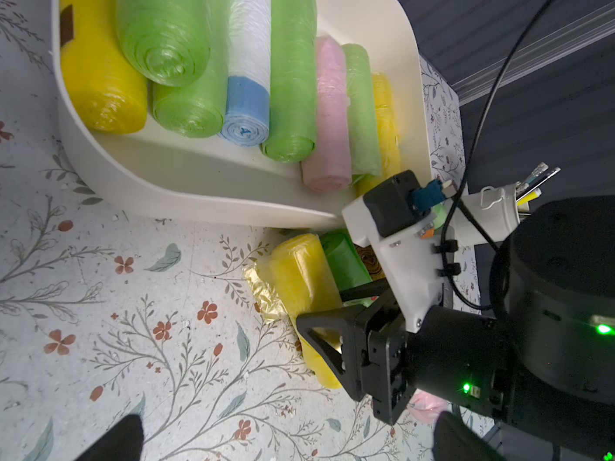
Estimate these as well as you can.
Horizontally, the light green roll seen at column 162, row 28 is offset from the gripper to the left.
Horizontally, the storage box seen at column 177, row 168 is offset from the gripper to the left.
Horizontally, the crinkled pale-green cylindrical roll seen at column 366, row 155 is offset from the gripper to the right.
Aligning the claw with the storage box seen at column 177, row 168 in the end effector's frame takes 8.2 cm left and 4.7 cm up.
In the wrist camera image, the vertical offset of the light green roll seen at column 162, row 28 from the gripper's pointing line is 11.9 cm up.
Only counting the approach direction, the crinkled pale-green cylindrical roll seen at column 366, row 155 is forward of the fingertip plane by 26.3 cm.
